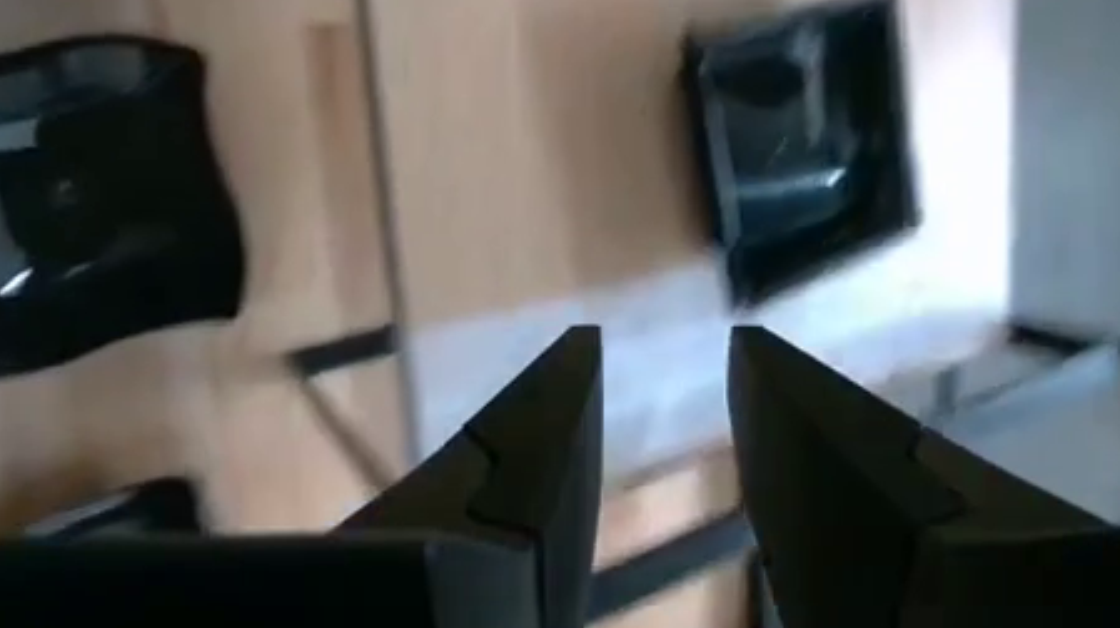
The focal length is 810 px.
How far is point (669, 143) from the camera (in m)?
0.183
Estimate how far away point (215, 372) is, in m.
0.276
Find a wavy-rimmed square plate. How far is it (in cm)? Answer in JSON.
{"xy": [38, 203], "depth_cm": 21.8}
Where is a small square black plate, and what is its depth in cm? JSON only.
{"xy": [796, 143], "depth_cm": 18.3}
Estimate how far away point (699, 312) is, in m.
0.194
